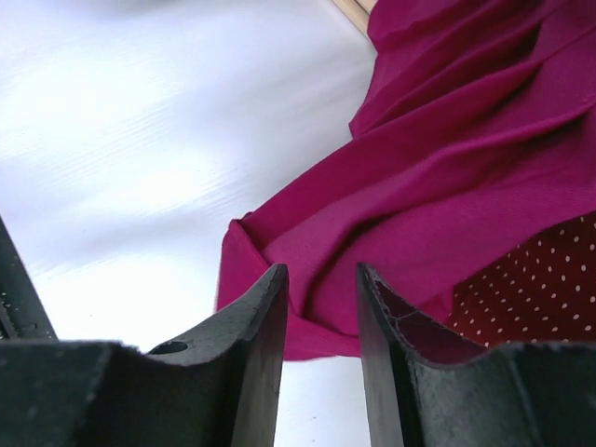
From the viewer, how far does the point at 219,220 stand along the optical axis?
0.409 metres

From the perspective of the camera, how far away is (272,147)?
1.397ft

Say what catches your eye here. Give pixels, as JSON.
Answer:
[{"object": "hem", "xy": [491, 140]}]

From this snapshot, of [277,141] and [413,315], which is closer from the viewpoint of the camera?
[413,315]

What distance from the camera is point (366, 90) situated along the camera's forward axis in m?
0.445

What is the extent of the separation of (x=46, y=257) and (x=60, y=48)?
0.210 metres

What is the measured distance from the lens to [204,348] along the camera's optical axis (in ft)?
0.243

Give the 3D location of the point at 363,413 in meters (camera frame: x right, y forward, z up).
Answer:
(0.065, 0.393, -0.189)

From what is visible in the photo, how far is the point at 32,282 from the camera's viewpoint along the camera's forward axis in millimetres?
387

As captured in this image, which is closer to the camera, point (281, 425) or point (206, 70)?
point (281, 425)

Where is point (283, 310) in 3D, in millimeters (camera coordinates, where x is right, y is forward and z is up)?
(-5, 134, -29)

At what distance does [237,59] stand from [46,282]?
29.0cm

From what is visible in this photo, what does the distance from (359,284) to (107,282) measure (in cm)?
32.7

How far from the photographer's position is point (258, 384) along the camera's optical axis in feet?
0.285

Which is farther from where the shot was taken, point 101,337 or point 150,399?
point 101,337

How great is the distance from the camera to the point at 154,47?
0.429 metres

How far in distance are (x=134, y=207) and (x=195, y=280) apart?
0.093 m

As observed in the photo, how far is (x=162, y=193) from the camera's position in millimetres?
408
